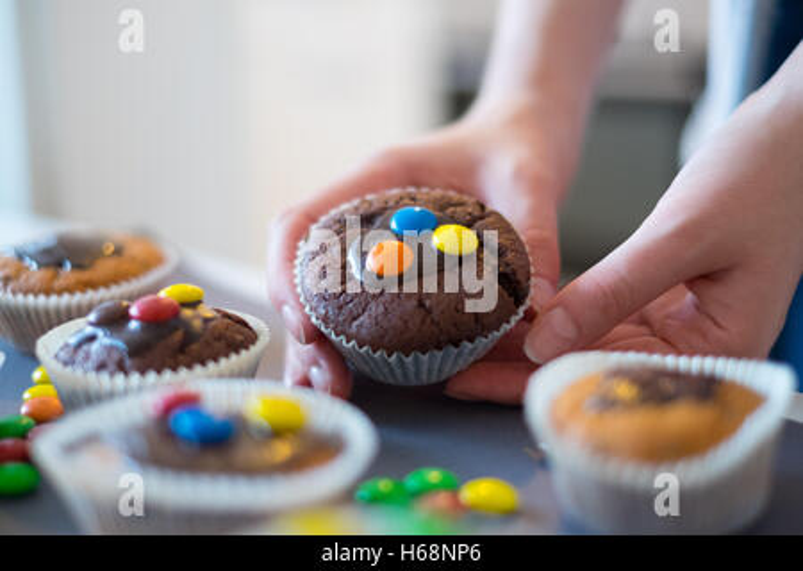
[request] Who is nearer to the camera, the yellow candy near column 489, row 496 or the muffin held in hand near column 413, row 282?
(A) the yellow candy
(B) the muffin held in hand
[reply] (A)
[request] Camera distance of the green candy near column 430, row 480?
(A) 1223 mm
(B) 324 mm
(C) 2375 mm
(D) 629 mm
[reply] (B)
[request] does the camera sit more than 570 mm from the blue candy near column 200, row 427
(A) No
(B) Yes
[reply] (A)
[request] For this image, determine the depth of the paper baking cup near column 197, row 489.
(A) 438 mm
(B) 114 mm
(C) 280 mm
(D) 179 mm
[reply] (C)
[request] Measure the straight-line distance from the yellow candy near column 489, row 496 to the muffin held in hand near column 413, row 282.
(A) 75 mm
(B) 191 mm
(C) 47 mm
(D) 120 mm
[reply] (A)
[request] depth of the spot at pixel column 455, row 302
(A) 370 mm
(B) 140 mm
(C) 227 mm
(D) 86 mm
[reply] (A)
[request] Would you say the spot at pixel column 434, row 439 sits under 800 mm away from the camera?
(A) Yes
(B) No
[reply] (A)
